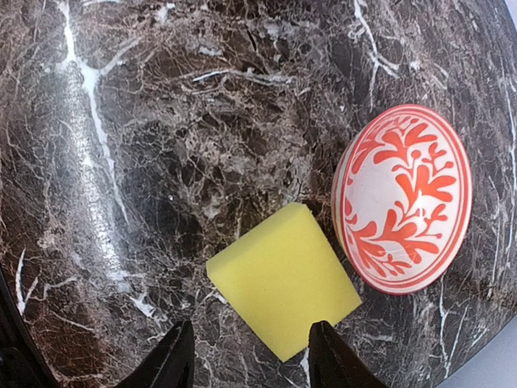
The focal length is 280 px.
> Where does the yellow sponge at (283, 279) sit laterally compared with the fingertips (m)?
Close to 0.018 m to the right.
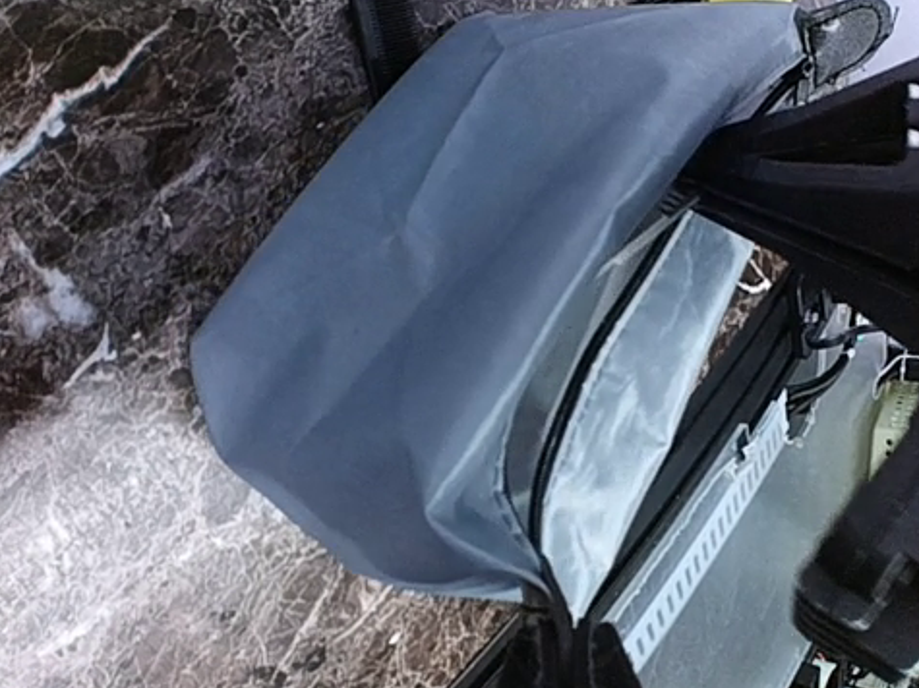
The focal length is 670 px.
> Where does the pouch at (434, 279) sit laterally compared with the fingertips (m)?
Close to 0.023 m to the left.
